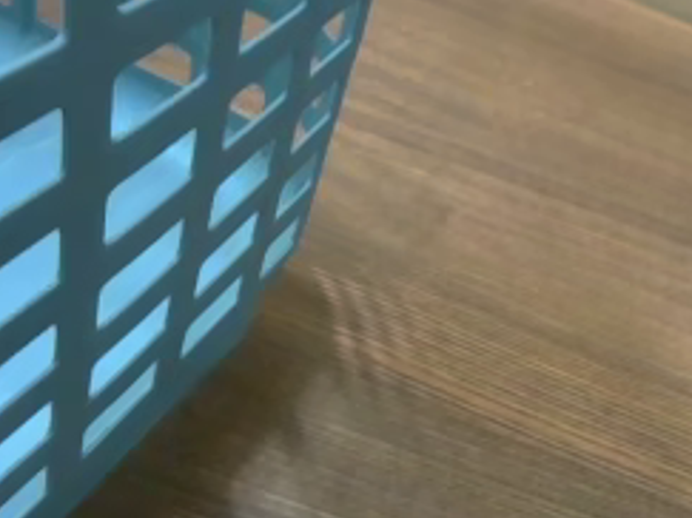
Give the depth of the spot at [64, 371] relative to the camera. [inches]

7.4 in

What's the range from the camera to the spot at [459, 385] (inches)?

12.1 in

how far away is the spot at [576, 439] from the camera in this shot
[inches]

11.7 in

